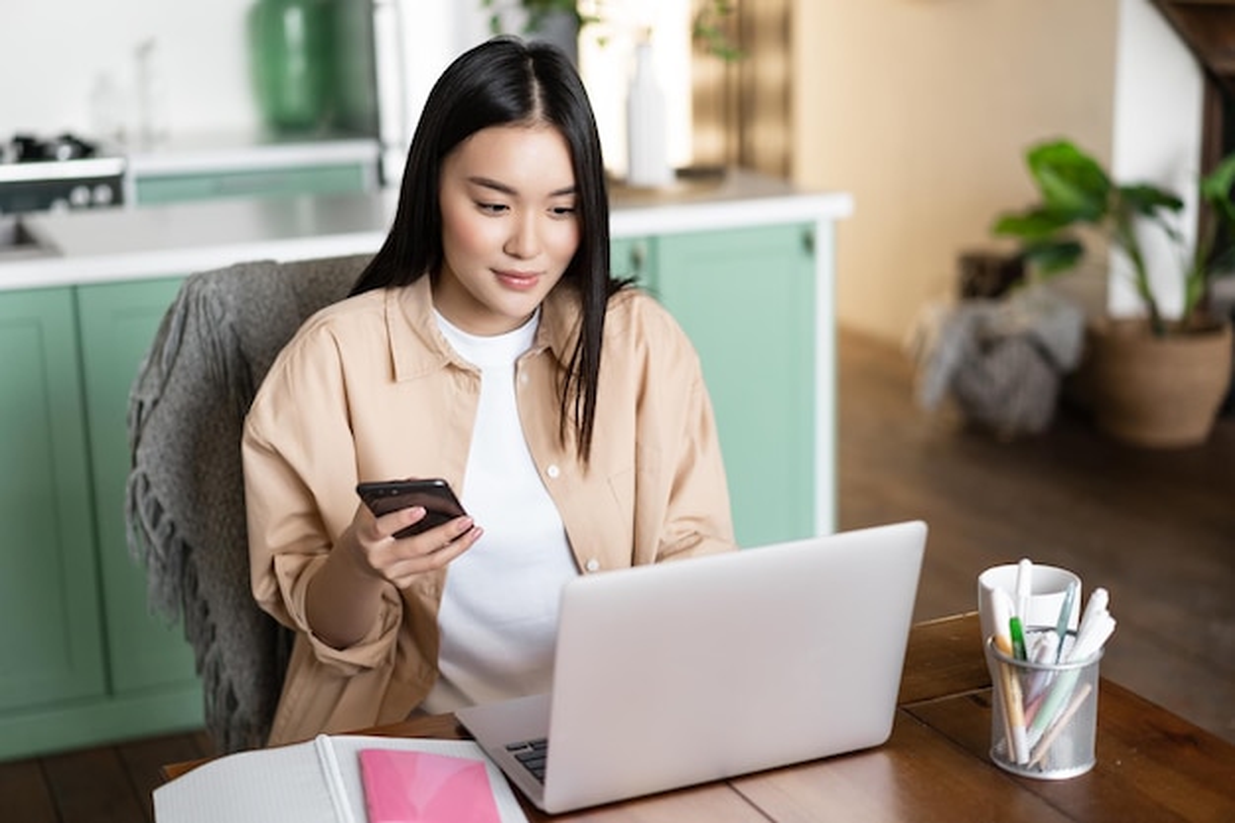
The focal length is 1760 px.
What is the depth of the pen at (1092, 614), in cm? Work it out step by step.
Opposite edges: (1098, 588), (1078, 637)
Real size across the view: about 4.3 cm
Apparent size = sqrt((1098 - 1078)^2 + (637 - 588)^2) = 53 px
Distance = focal length * real size / apparent size = 1760 * 4.3 / 53 = 142.8 cm
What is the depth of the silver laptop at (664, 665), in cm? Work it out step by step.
Opposite edges: (457, 718), (911, 624)
Real size across the view: about 35.9 cm
Apparent size = sqrt((911 - 457)^2 + (718 - 624)^2) = 464 px
Distance = focal length * real size / apparent size = 1760 * 35.9 / 464 = 136.2 cm
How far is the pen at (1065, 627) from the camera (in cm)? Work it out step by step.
Opposite edges: (1075, 582), (1056, 660)
Real size across the view: about 6.6 cm
Apparent size = sqrt((1075 - 1056)^2 + (660 - 582)^2) = 80 px
Distance = focal length * real size / apparent size = 1760 * 6.6 / 80 = 145.2 cm
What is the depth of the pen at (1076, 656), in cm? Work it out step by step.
Opposite edges: (1107, 605), (1027, 732)
Real size across the view: about 12.0 cm
Apparent size = sqrt((1107 - 1027)^2 + (732 - 605)^2) = 150 px
Distance = focal length * real size / apparent size = 1760 * 12.0 / 150 = 140.8 cm
